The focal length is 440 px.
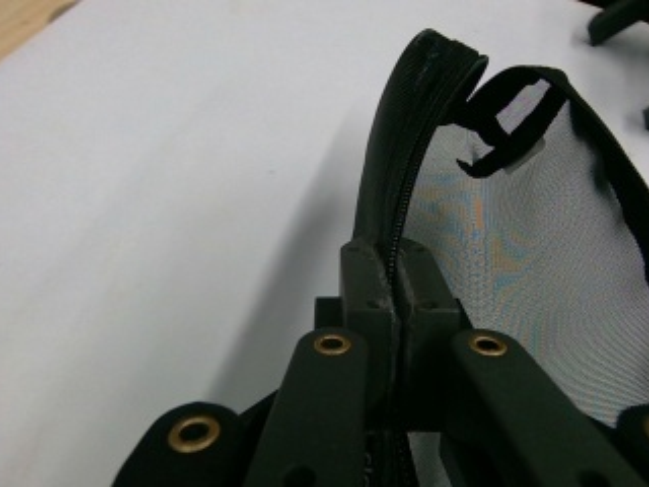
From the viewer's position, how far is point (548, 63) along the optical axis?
1.052 feet

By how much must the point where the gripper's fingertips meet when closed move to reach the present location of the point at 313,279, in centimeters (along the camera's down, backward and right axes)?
(0.9, -9.9, -2.0)

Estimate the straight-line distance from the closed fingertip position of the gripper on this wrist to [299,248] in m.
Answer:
0.110

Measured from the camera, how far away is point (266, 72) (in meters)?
0.287

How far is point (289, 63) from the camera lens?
293 millimetres

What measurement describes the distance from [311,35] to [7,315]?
0.249 metres

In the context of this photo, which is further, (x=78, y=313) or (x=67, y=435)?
(x=78, y=313)

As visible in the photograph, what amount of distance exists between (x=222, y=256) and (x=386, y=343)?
14.6 cm

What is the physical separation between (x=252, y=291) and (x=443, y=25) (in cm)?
26.1

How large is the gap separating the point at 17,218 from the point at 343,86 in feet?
0.645

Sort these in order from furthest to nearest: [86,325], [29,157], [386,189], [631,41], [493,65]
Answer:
1. [631,41]
2. [493,65]
3. [29,157]
4. [86,325]
5. [386,189]

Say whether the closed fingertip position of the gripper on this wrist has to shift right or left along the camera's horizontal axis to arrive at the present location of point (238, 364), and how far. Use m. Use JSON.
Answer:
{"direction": "left", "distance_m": 0.051}

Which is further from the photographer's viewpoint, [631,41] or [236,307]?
[631,41]

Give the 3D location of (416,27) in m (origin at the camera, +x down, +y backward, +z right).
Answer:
(-0.163, -0.328, 0.070)

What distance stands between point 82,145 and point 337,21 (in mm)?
196

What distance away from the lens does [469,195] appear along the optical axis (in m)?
0.221

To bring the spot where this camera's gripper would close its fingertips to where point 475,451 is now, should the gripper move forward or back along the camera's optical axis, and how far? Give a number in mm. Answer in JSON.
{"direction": "back", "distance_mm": 49}

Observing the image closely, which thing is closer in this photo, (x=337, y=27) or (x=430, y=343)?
(x=430, y=343)

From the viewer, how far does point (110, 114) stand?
0.257m

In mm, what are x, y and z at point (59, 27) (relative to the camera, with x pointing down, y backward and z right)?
(-142, -294, -173)

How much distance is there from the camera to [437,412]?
8.2 centimetres

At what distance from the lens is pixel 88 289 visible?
0.658ft

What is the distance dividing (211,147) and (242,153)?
1.7 cm

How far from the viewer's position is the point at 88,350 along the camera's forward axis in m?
0.186

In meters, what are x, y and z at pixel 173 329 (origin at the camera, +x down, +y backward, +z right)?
(0.037, -0.194, -0.065)

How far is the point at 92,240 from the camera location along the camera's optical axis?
0.701ft

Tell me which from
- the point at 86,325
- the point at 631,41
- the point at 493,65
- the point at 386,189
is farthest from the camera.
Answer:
the point at 631,41
